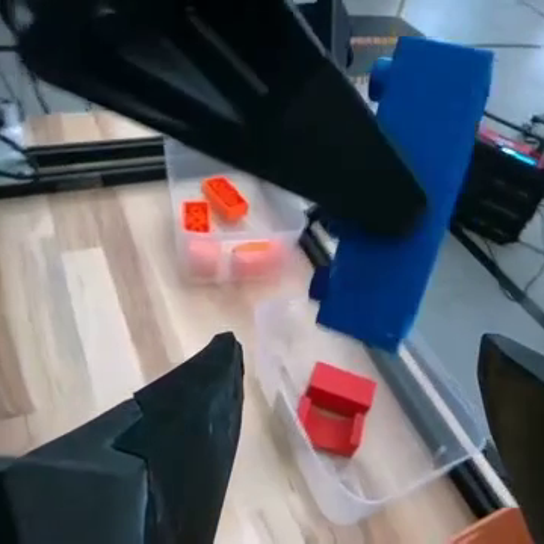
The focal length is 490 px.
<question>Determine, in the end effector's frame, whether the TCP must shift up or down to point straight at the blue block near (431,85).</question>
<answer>up</answer>
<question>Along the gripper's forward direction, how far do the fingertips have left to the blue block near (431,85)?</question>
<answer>roughly 1.1 cm</answer>
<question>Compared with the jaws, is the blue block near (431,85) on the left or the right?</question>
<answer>right</answer>
